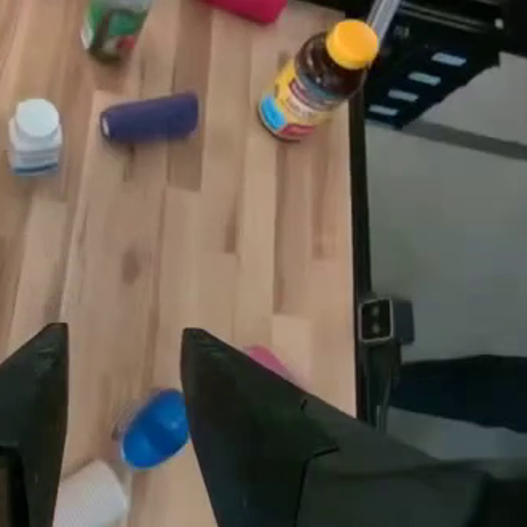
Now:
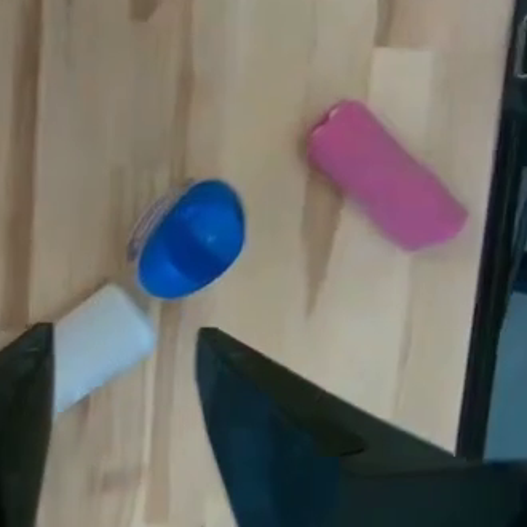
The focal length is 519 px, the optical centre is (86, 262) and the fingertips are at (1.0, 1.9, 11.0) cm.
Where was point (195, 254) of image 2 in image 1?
[162, 435]
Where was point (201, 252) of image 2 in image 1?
[166, 434]
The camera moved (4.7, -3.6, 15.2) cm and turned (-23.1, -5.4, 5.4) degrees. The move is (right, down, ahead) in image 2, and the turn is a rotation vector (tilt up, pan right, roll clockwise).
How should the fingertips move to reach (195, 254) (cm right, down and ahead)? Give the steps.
In image 1: (162, 435)
Lens distortion: small
With the camera's turn undone = (162, 435) rotated by (23.1, 5.4, -5.4) degrees = (214, 211)
Parallax in y = 211 - 254 = -43 px
Pixels from centre = 211 - 262 = -51 px
Depth = (focal length · move down - pixels from centre · move ahead) / parallax = (519 · (-3.6) - (-51) · 15.2) / (-43) = (-1868.4 - (-775.2)) / (-43) = -1093.2 / (-43) = 25.4 cm
Right of the camera = (x - centre x) · depth / focal length = (195 - 86) · 25.4 / 519 = 5.3 cm
Down from the camera = (y - centre y) · depth / focal length = (254 - 262) · 25.4 / 519 = -0.4 cm
Offset = (right, down, depth) - fingertips = (5.3, -0.4, 25.4) - (1.0, 1.9, 11.0) = (4.3, -2.3, 14.4) cm
Between the fingers? no
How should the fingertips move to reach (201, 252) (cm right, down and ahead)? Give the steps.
In image 1: (166, 434)
Lens distortion: small
With the camera's turn undone = (166, 434) rotated by (23.1, 5.4, -5.4) degrees = (218, 210)
Parallax in y = 210 - 252 = -42 px
Pixels from centre = 210 - 262 = -52 px
Depth = (focal length · move down - pixels from centre · move ahead) / parallax = (519 · (-3.6) - (-52) · 15.2) / (-42) = (-1868.4 - (-790.4)) / (-42) = -1078 / (-42) = 25.7 cm
Right of the camera = (x - centre x) · depth / focal length = (201 - 86) · 25.7 / 519 = 5.7 cm
Down from the camera = (y - centre y) · depth / focal length = (252 - 262) · 25.7 / 519 = -0.5 cm
Offset = (right, down, depth) - fingertips = (5.7, -0.5, 25.7) - (1.0, 1.9, 11.0) = (4.7, -2.4, 14.7) cm
Between the fingers? no
